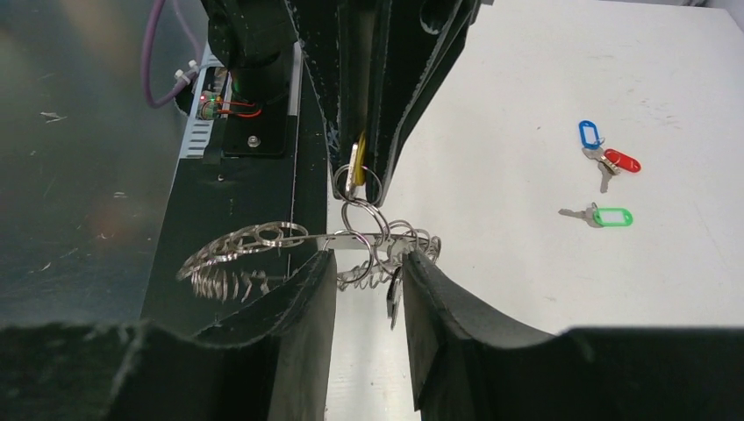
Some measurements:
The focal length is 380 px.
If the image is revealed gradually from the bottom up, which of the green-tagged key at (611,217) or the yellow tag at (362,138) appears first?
the green-tagged key
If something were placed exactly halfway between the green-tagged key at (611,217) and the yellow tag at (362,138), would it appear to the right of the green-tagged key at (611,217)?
no
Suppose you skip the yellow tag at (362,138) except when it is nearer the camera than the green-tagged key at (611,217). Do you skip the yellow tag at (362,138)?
no
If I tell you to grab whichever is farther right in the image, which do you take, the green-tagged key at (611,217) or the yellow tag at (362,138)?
the green-tagged key
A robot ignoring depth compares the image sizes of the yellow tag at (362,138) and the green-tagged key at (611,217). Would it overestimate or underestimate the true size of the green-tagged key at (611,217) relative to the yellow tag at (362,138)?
underestimate
